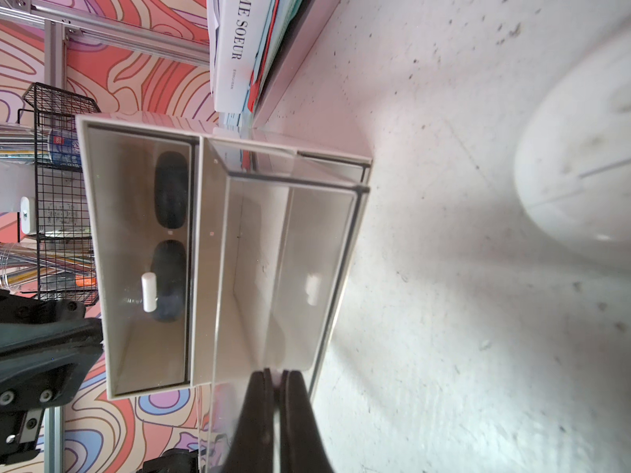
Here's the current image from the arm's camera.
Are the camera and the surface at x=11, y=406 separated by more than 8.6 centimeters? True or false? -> True.
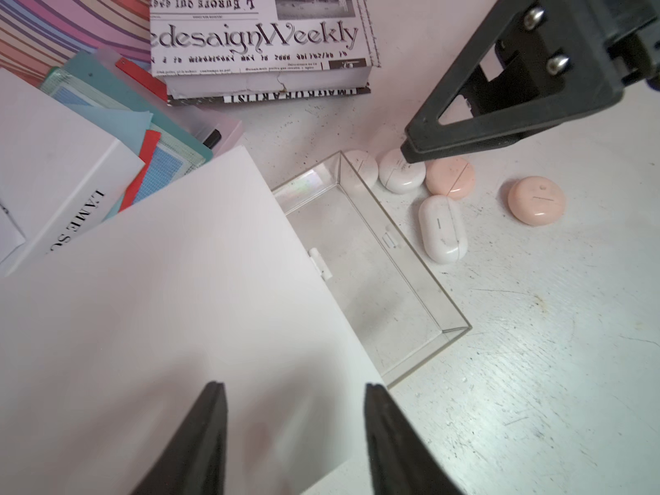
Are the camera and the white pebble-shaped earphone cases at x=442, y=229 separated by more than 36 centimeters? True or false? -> False.
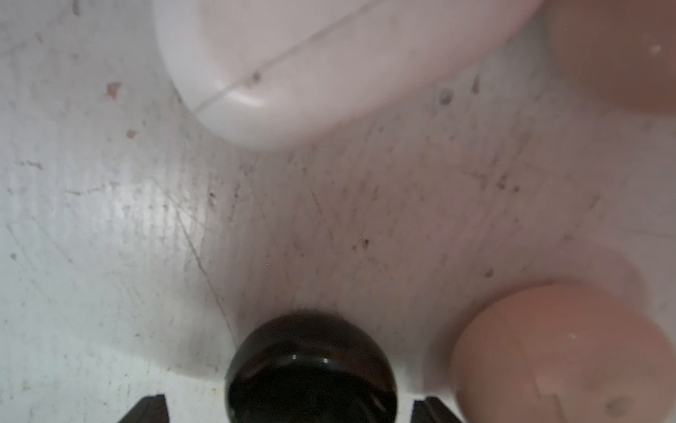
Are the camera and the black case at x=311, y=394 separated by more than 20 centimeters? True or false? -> False.
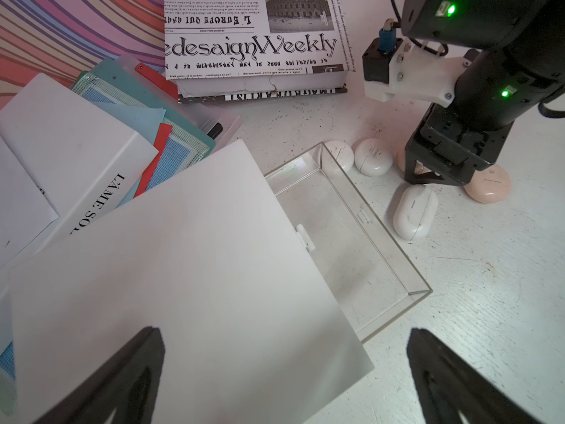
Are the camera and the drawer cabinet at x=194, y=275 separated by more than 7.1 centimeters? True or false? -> True.
